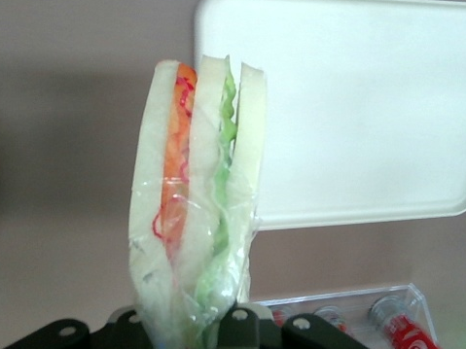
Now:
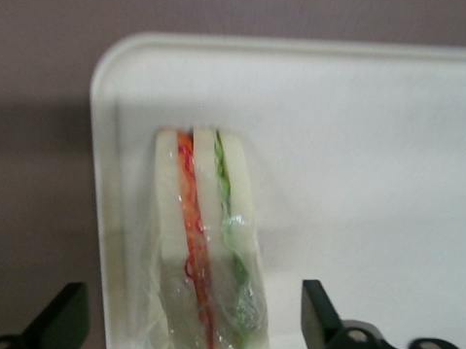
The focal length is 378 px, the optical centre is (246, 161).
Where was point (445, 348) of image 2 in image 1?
on the gripper
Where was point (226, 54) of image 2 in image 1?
[269, 2]
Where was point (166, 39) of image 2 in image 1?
out of view
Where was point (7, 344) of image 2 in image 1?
on the gripper
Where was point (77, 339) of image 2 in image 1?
on the gripper
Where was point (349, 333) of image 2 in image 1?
on the gripper
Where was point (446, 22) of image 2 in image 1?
out of view
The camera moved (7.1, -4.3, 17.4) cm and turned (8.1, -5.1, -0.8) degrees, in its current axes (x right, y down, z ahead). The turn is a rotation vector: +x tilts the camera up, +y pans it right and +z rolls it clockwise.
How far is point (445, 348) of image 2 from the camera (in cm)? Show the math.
In image 1: it moves with the camera, so can't triangulate
Estimated depth ~ 9.8 cm
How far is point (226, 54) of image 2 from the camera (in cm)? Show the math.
In image 1: (269, 2)
Lens distortion: small
Corrected for the turn = (269, 2) rotated by (-8.1, 5.1, 0.8) degrees = (303, 61)
Disparity in x = 303 - 226 = 77 px
Pixels from centre = 303 - 246 = 57 px
Depth = (focal length * move right - pixels from centre * move ahead) / disparity = (378 * 7.1 - 57 * 17.4) / 77 = (2683.8 - 991.8) / 77 = 1692 / 77 = 22.0 cm
